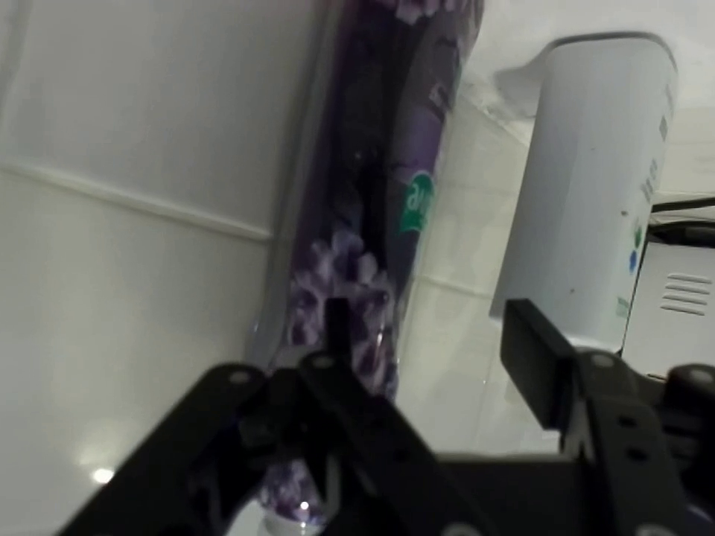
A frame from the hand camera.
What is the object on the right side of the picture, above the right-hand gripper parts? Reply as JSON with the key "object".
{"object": "white cylindrical container"}
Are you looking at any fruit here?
No, no fruit is visible.
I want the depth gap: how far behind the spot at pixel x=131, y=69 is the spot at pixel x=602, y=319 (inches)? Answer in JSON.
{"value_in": 2.1}
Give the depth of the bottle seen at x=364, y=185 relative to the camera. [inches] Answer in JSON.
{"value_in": 7.5}
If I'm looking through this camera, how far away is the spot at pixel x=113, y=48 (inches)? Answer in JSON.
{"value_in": 6.6}
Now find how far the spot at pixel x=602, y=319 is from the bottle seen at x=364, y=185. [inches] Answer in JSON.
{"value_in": 4.6}
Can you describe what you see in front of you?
A long, shiny purple item with a floral print and a small green label lies across a pale surface with raised or grooved lines. To its right is a white cylinder with small markings, with a dark cable and a slotted white object beyond it. My black gripper parts cover much of the bottom of the view.
